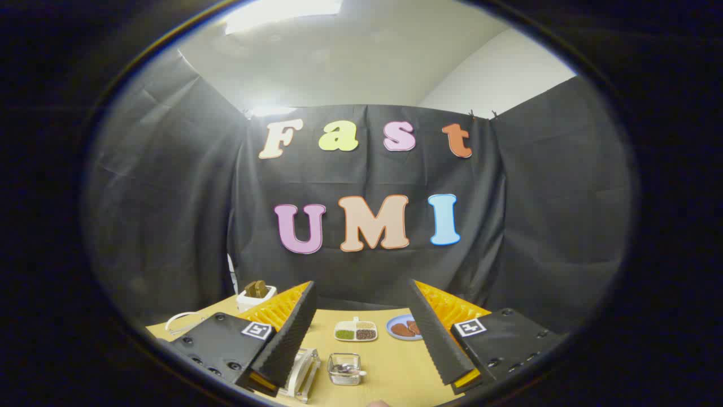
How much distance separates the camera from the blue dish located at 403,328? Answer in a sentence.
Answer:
In camera coordinates, the blue dish located at 403,328 has a depth of 55.8 cm.
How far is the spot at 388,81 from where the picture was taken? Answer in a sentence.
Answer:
The distance between the lens and the spot at 388,81 is 211.4 cm.
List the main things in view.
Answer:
Colourful letters on a black cloth backdrop, two black and yellow gripper fingers with square markers, a white toaster-like item with brown pieces in it, a two-part tray, a blue-rimmed plate with brown pieces, a small clear container and a metal-looking rack-like item.
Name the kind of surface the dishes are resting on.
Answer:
A light wood-coloured tabletop
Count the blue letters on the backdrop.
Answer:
One
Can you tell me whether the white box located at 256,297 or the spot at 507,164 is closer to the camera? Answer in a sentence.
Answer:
Measured from the camera, the closer of the white box located at 256,297 and the spot at 507,164 is the white box located at 256,297.
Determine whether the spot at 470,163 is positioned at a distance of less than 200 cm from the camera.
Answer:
yes
